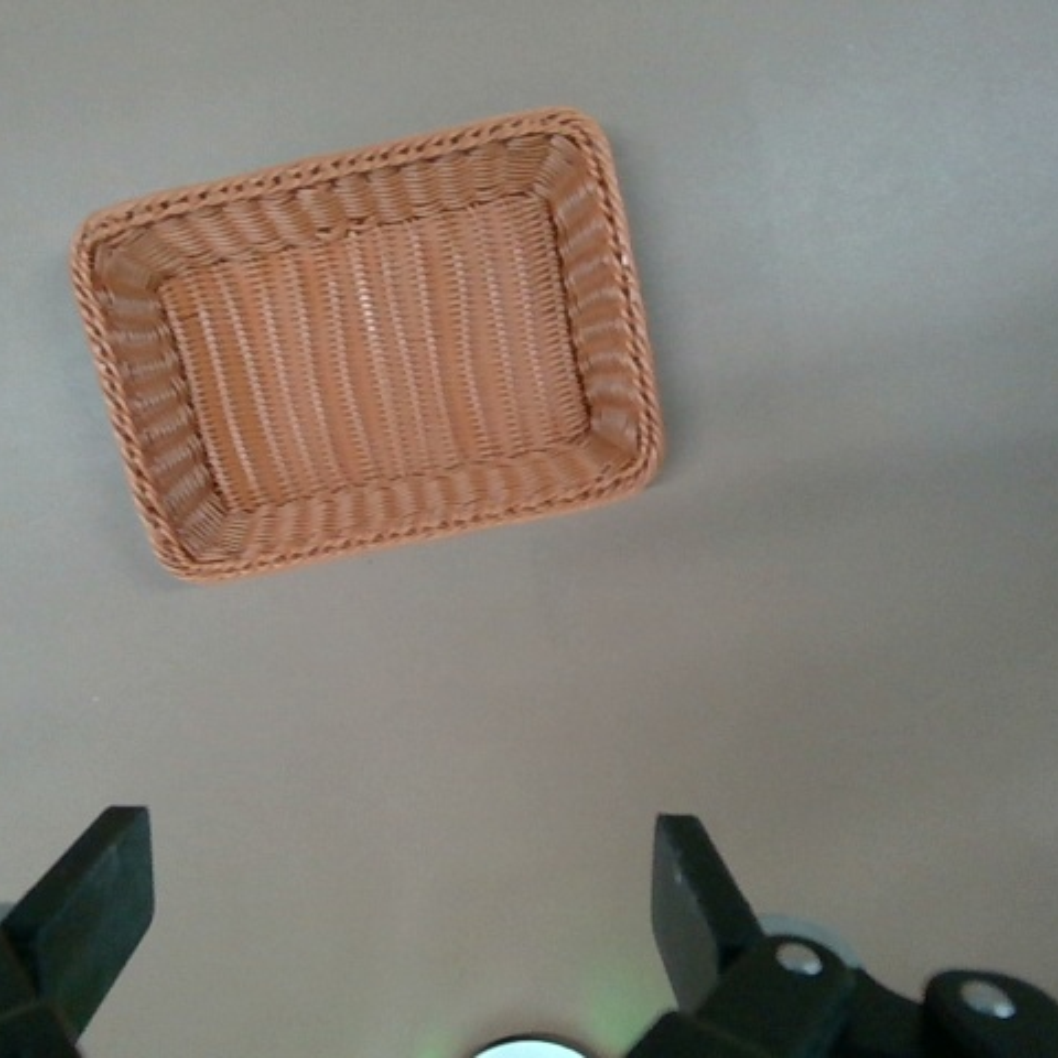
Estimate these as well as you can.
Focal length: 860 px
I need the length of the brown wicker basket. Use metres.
0.343
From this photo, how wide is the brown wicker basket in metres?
0.242
